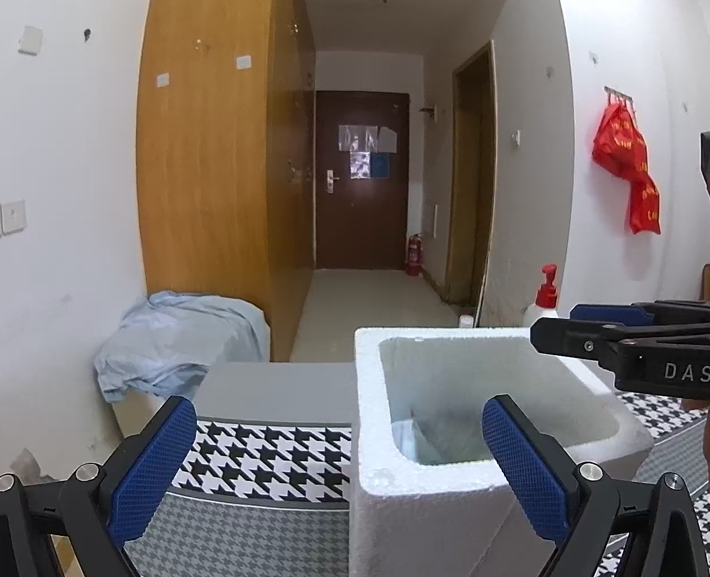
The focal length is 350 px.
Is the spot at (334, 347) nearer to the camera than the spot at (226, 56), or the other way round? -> The spot at (226, 56)
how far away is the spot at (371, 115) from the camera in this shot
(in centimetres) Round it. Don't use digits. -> Three hundred fifty-three centimetres
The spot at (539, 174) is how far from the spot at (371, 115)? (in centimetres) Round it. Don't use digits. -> Two hundred fifty-five centimetres
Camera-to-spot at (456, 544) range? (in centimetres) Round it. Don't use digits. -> Fourteen centimetres
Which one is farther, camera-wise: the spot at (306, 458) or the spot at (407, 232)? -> The spot at (407, 232)
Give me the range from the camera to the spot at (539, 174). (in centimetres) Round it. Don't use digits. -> One hundred forty-nine centimetres
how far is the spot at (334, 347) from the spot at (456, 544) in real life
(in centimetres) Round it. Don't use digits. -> Two hundred nine centimetres
